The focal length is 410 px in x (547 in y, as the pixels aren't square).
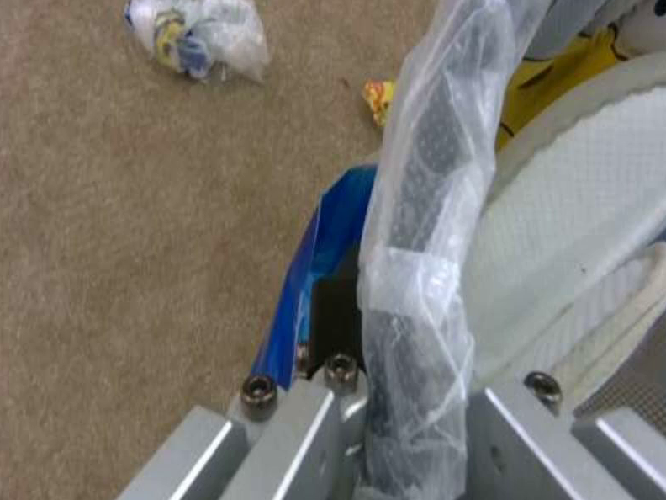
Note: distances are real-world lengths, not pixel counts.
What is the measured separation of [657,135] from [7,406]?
46.4cm

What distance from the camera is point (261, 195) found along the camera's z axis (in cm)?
45.8

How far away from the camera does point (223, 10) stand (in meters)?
0.441

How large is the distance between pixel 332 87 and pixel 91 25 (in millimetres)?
283

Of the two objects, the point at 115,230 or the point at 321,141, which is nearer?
the point at 115,230

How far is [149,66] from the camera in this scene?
0.474 meters

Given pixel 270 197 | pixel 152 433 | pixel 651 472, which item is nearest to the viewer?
pixel 651 472

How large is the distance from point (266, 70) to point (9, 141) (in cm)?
27.7

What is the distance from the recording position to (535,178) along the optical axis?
0.510 ft

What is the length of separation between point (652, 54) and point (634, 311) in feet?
0.226

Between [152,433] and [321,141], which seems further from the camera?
[321,141]

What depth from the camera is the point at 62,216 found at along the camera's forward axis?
1.324ft

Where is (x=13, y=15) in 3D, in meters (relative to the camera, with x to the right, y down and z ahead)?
(-0.352, -0.193, 0.454)

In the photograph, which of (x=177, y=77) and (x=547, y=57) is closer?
(x=547, y=57)

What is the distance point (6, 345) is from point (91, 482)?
12.1 cm

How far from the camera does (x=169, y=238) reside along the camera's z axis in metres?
0.422

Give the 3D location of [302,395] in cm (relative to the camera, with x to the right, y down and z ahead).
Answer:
(-0.6, 2.3, 8.5)

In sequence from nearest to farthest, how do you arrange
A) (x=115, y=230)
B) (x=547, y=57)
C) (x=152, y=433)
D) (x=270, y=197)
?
(x=547, y=57) < (x=152, y=433) < (x=115, y=230) < (x=270, y=197)

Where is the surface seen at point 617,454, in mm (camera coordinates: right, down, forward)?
(53, 28, 74)

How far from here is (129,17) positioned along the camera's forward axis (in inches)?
17.15

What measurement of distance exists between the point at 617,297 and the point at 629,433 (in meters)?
0.094

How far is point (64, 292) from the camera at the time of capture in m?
0.384

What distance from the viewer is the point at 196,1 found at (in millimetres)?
443
